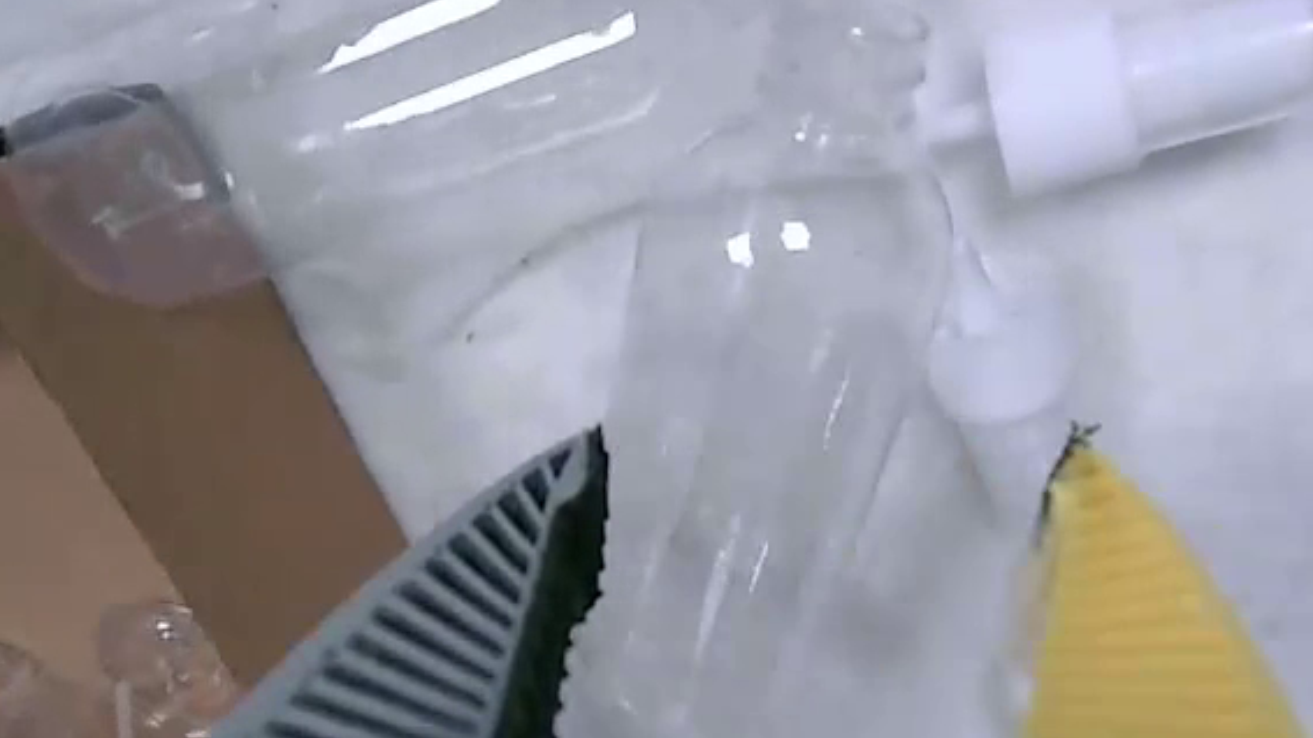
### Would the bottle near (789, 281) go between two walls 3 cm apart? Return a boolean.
False

